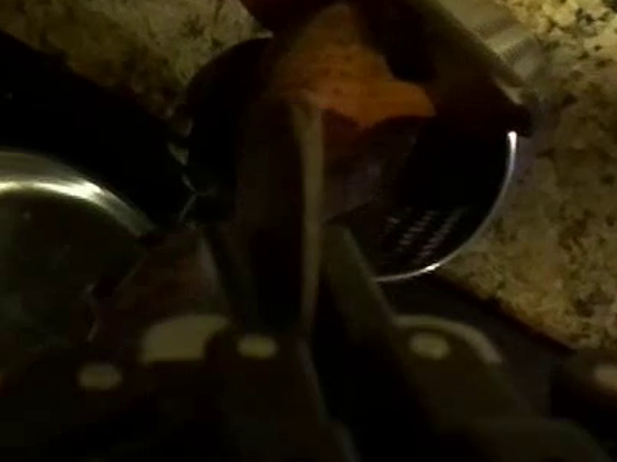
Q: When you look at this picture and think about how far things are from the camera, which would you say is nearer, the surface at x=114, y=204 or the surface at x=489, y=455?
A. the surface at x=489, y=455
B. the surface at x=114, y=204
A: A
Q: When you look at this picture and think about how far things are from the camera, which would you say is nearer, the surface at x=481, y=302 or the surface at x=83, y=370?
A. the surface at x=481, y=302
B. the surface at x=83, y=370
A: B
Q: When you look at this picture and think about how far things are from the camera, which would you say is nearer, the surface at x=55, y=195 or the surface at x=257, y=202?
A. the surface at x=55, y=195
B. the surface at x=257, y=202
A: B
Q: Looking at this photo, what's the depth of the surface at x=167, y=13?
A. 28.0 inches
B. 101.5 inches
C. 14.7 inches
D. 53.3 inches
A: A
